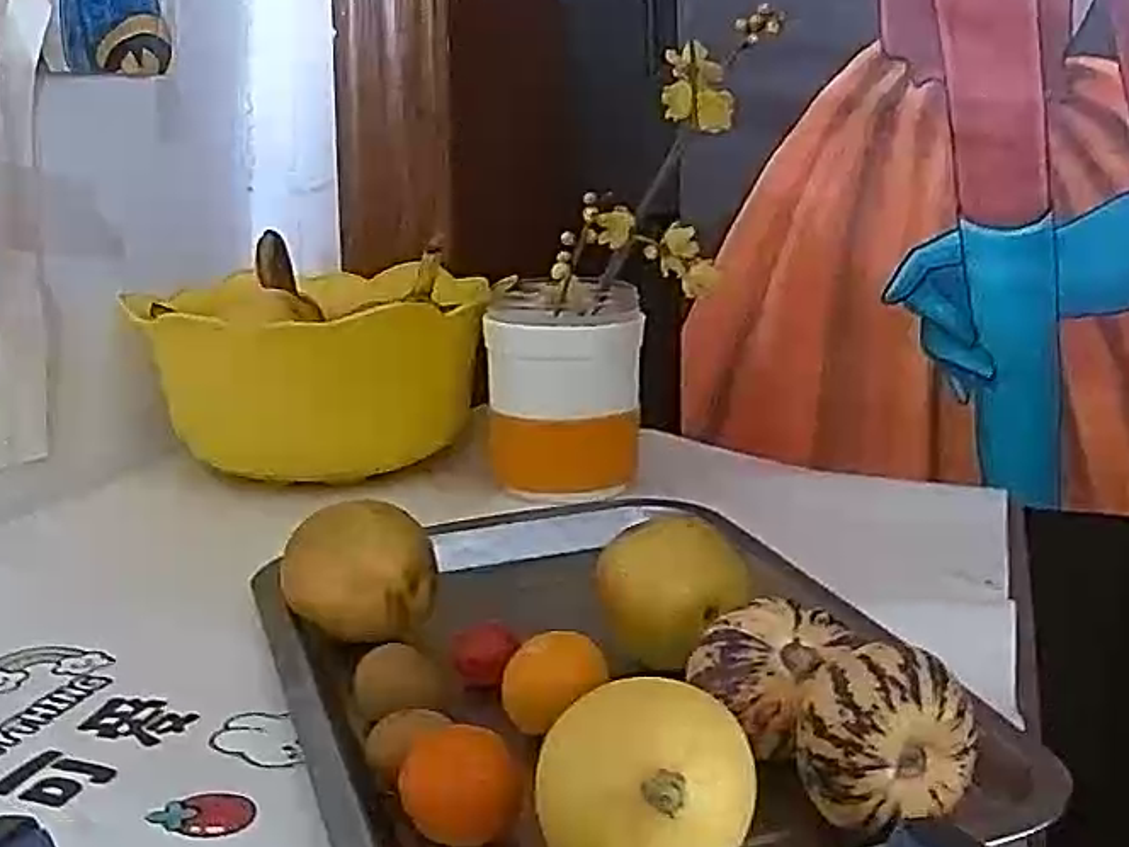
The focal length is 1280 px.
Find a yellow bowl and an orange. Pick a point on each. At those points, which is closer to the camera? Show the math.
Yellow bowl: at (374, 390), depth ≈ 64.9 cm
Orange: at (459, 781), depth ≈ 33.4 cm
Compare the depths: 33.4 < 64.9
Closer to the camera: orange
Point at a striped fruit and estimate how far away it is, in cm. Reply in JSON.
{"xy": [885, 728], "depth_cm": 31.0}
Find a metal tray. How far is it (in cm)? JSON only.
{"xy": [526, 567], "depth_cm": 55.2}
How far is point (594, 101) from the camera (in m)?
0.947
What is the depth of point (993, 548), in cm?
57.2
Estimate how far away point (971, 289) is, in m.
0.889
